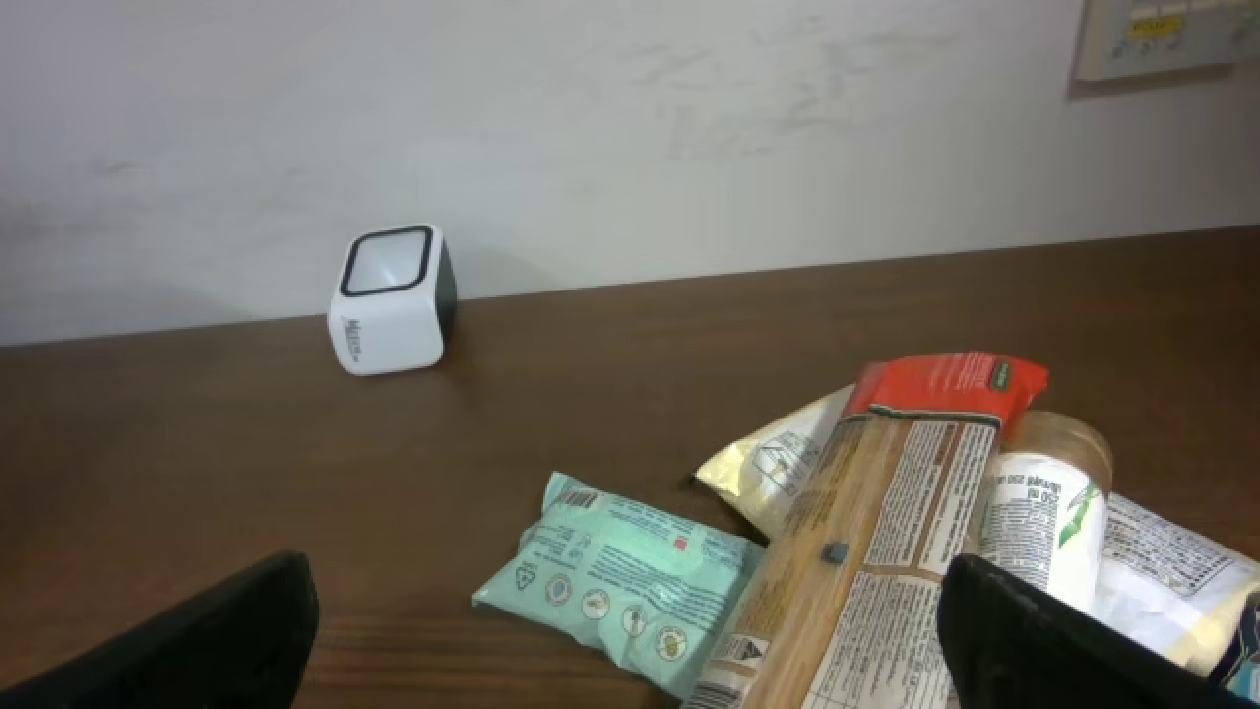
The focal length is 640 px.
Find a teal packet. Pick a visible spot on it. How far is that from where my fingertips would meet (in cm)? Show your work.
Where the fingertips would meet: at (622, 586), depth ≈ 9.5 cm
Teal packet: at (629, 574), depth ≈ 27.4 cm
Ahead = object depth - fingertip depth = 27.4 - 9.5 = 17.9 cm
Right of the fingertips ≈ 0.2 cm
Down from the fingertips ≈ 6.0 cm
Distance = √(ahead² + right² + down²) = √(17.9² + 0.2² + 6.0²) = 18.9 cm
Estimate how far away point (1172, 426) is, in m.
0.358
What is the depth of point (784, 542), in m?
0.258
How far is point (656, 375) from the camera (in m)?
0.479
